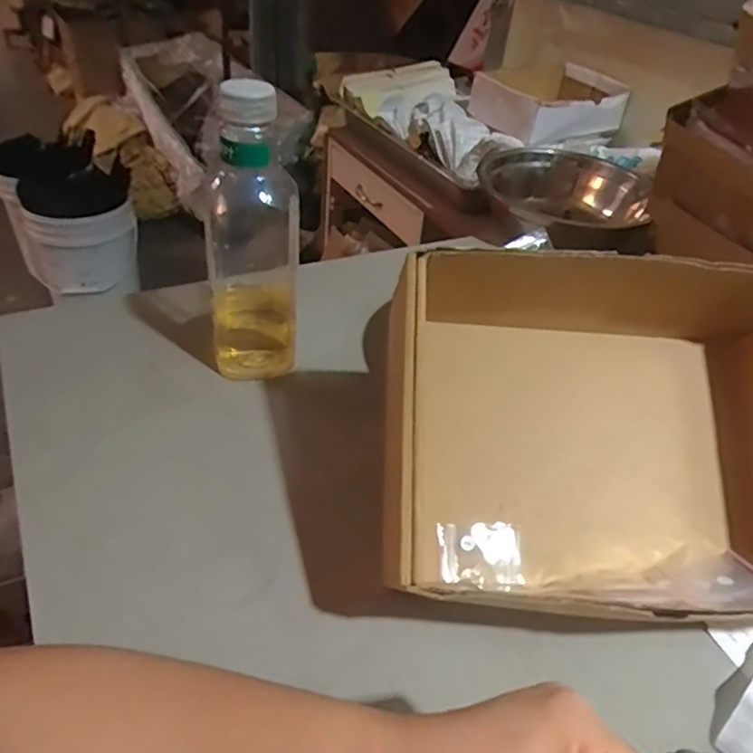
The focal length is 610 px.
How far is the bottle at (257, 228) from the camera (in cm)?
53.4
